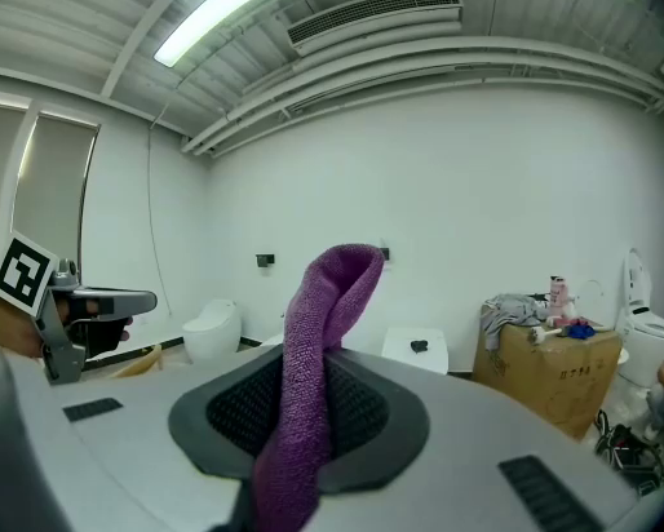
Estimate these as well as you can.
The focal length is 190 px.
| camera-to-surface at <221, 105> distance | 5 ft |
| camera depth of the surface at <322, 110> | 5 ft |
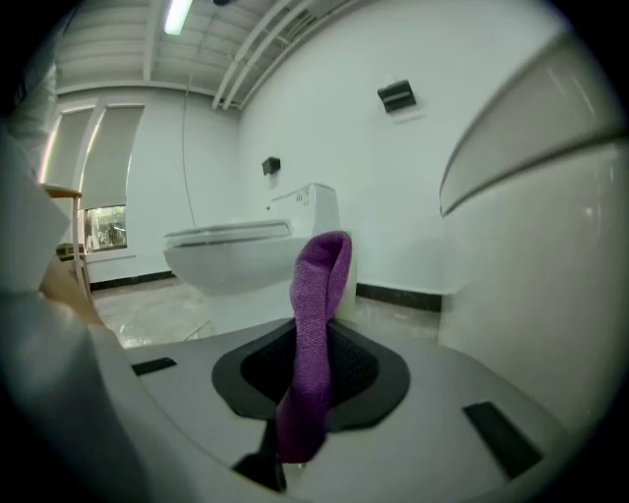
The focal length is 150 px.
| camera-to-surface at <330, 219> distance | 2 ft |
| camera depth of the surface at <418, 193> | 2 ft |
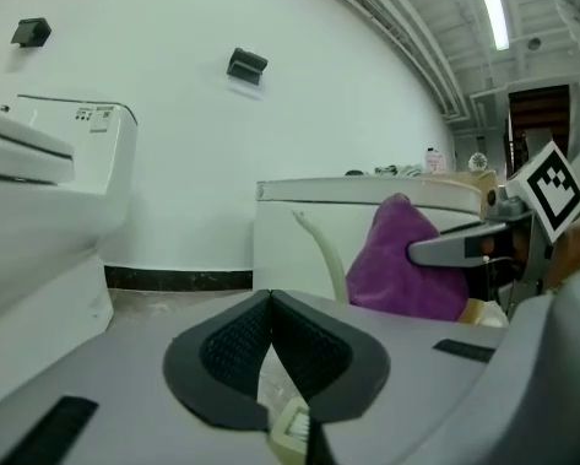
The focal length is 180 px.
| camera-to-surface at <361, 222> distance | 1 ft |
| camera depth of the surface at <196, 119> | 2 ft |
